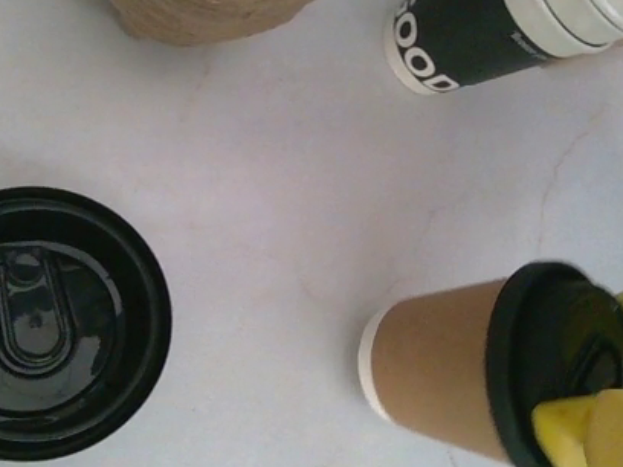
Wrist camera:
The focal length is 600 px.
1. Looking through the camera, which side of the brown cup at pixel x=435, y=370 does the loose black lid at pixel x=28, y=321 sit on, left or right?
left
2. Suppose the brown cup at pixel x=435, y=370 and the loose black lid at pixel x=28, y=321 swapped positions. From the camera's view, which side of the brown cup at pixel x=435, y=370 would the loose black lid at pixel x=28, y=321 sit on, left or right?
right
